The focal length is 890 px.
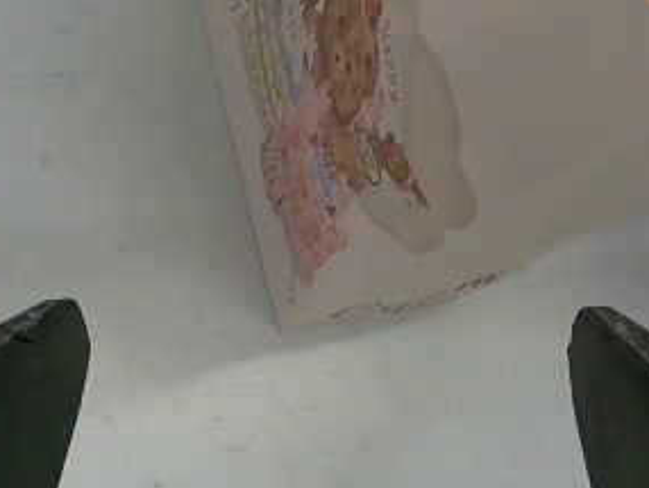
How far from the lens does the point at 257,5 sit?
0.40 meters

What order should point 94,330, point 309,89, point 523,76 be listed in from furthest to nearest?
1. point 94,330
2. point 309,89
3. point 523,76

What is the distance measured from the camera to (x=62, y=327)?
0.14 m

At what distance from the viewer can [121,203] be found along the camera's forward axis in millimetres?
408

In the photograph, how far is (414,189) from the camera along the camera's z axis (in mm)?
288

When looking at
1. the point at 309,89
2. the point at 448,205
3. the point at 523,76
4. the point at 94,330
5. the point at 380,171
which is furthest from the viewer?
the point at 94,330

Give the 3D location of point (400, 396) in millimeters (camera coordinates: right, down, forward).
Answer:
(37, 74, 437)

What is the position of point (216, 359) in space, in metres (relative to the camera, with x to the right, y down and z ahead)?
(-0.048, 0.052, 0.406)

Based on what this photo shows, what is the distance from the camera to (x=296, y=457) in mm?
408

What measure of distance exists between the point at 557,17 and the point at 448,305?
10.52 inches

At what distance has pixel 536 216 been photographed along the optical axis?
27.2cm

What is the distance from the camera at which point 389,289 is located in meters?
0.35

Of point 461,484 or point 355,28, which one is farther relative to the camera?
point 461,484

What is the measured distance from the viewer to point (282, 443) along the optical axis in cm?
40.7

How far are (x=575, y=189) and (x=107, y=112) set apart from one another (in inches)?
9.66

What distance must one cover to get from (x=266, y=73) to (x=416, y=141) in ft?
0.46

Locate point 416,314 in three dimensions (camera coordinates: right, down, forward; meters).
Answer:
(0.047, 0.036, 0.453)

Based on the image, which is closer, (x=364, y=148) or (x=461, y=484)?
(x=364, y=148)

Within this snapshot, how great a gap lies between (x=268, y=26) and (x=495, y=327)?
7.75 inches

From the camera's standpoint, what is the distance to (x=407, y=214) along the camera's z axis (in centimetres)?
29.8

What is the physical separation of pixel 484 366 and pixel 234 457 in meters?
0.14

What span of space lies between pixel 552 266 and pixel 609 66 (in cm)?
30.3

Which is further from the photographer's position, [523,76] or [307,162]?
[307,162]
